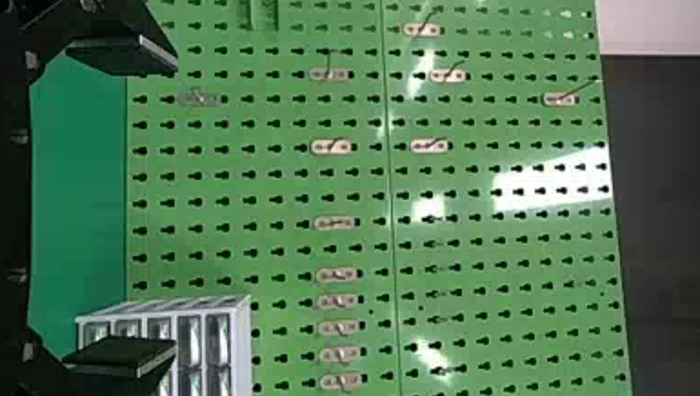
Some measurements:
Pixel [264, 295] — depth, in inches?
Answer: roughly 29.0 in
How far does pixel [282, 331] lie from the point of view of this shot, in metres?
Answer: roughly 0.756 m
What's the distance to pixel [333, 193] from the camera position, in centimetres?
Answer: roughly 77.0 cm
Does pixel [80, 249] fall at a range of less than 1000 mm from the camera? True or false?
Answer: true
